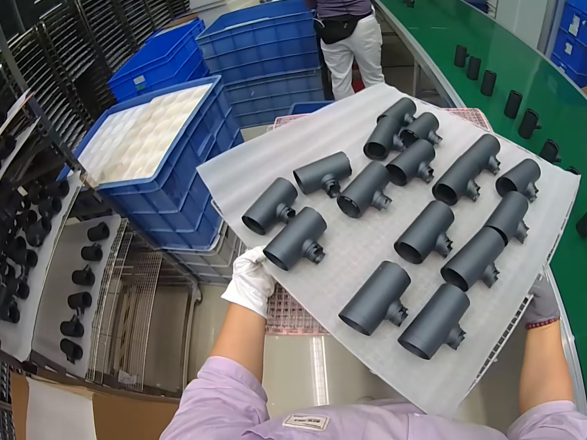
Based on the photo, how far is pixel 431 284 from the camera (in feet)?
1.317

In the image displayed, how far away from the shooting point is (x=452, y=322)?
0.325 meters

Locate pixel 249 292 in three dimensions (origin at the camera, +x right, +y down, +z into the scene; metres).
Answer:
(-0.077, 0.119, 0.478)

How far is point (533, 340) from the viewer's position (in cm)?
31.6

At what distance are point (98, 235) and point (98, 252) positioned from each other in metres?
0.067

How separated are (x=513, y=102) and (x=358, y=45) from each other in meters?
0.953

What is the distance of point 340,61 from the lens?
151.6cm

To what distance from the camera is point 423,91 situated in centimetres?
132.9

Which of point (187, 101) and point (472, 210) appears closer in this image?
point (472, 210)

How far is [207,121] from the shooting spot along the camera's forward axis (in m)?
1.106

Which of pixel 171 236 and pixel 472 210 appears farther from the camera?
pixel 171 236

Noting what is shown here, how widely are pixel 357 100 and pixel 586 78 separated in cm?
229.0

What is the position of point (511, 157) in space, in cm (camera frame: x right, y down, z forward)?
(46.7, -14.3, 49.7)

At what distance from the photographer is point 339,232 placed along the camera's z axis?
0.496 metres

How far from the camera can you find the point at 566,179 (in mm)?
411

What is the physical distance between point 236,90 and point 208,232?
1315mm

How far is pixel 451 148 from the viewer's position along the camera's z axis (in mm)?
552

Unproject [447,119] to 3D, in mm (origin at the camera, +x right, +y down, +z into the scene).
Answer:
(359, -247, 602)

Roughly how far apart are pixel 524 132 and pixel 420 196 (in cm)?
62.8

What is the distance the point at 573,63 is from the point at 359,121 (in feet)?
7.759

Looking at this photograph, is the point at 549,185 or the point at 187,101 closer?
the point at 549,185
